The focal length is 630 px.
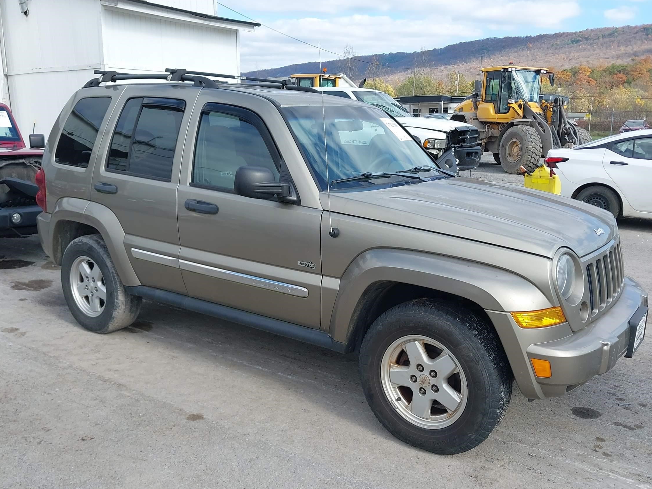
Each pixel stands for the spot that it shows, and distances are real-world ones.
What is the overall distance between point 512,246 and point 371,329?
91 cm

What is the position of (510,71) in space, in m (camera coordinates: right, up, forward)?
(5.42, 5.07, 18.57)

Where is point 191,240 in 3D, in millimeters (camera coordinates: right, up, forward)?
(-936, 25, 4357)

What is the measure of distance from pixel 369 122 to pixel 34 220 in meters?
4.55

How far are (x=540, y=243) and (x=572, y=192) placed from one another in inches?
296

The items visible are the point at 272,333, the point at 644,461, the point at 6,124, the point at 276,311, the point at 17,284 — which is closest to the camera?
the point at 644,461

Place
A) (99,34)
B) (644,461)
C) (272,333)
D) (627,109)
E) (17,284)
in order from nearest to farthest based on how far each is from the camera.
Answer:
(644,461)
(272,333)
(17,284)
(99,34)
(627,109)

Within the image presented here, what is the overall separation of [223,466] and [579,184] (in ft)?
27.5

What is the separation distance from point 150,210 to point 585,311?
9.75ft

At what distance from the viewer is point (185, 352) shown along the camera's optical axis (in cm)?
489

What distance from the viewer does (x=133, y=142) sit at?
476cm

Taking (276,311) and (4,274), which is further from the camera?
(4,274)

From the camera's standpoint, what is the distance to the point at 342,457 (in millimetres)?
3413

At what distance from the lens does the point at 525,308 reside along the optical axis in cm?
307

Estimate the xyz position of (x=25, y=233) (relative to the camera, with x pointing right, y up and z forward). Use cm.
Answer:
(-356, 13, 742)

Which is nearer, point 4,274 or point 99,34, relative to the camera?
point 4,274

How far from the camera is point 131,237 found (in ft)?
15.5

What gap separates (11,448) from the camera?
347 centimetres

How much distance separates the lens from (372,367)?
140 inches

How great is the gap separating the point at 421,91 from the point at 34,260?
51245 mm

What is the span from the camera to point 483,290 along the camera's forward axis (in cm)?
311

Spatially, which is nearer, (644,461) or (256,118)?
(644,461)

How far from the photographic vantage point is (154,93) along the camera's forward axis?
4726 millimetres
